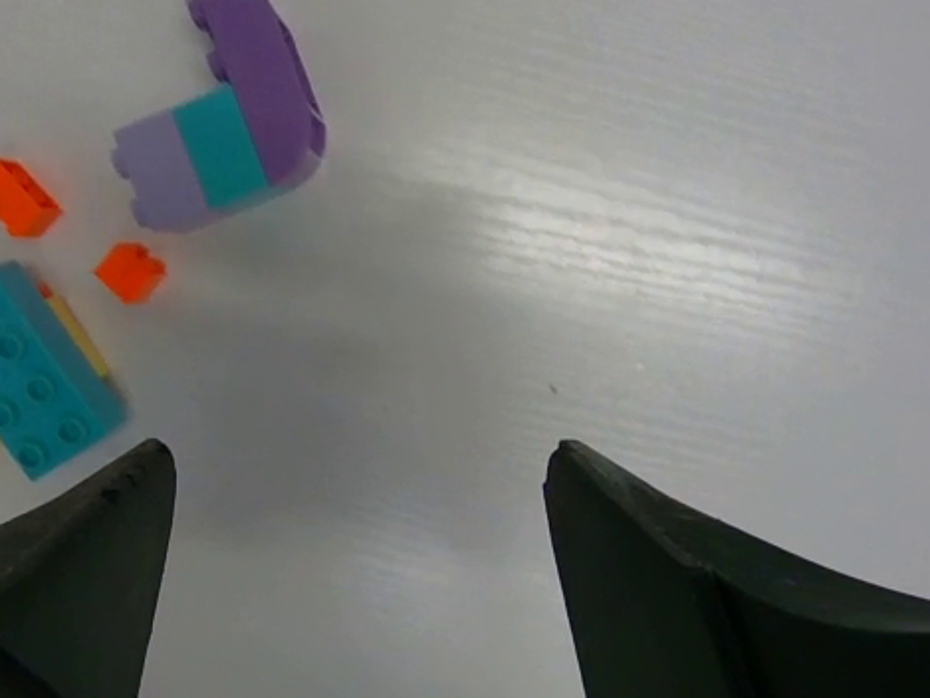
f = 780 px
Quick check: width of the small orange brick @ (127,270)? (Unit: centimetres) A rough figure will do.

Around 2 cm across.

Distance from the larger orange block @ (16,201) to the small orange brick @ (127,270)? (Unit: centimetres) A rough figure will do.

About 4 cm.

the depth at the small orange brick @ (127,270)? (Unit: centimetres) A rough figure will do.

That's 25 cm.

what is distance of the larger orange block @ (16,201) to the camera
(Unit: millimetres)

Around 247 mm.

